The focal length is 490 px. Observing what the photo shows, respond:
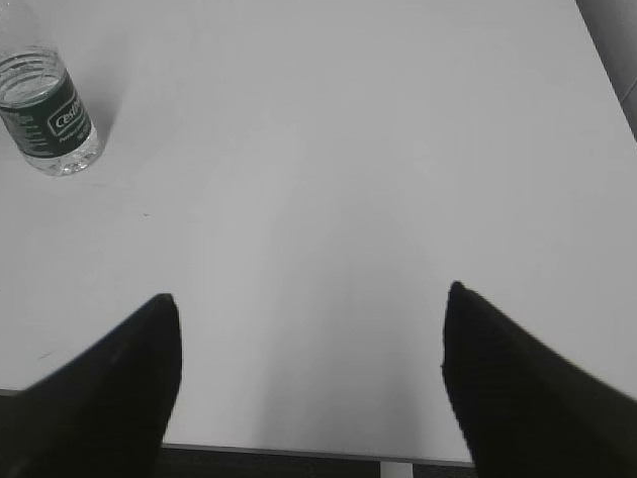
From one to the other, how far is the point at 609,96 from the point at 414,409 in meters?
0.378

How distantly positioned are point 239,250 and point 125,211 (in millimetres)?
97

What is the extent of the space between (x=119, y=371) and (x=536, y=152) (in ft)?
1.435

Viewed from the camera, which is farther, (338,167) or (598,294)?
(338,167)

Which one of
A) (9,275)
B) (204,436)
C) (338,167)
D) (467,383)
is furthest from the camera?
(338,167)

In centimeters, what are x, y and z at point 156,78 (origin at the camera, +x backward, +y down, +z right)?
(-47.7, -15.6, -15.7)

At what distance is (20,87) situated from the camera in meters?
0.334

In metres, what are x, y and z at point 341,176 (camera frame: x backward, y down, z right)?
(-0.421, -0.054, 0.019)

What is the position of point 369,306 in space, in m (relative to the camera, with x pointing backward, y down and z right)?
(-0.357, 0.048, 0.037)

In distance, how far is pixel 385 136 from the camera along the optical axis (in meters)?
0.448

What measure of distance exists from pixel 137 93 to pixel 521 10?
1.426 ft

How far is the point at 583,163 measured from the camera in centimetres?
44.1

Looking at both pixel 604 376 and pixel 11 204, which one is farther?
pixel 11 204

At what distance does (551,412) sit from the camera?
0.074 m

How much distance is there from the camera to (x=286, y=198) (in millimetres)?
406

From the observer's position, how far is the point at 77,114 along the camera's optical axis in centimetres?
37.5

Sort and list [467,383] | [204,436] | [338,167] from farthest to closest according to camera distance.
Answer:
[338,167] > [204,436] > [467,383]

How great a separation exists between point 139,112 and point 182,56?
0.286 feet

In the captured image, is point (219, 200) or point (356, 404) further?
point (219, 200)

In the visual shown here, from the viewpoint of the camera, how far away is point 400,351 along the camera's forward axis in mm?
341

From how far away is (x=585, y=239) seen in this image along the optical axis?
396 mm

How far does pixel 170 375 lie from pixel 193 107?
388 millimetres

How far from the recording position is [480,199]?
41.3 centimetres
